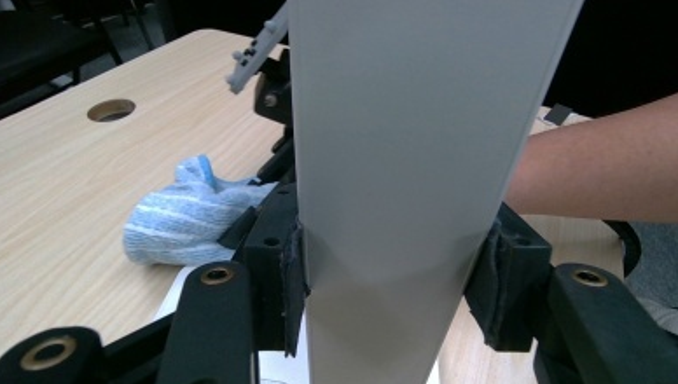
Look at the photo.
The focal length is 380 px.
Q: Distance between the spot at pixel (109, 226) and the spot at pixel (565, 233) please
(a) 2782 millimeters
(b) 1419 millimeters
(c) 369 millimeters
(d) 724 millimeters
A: c
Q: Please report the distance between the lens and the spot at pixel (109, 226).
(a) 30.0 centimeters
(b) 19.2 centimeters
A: a
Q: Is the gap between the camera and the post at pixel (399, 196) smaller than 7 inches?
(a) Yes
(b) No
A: a
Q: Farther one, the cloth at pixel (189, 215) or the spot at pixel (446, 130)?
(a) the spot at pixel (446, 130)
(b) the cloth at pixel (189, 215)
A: b
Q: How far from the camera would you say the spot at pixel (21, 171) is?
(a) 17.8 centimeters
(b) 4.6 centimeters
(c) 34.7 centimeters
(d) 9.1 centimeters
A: c
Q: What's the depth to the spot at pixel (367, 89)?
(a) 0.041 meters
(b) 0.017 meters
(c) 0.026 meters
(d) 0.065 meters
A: d
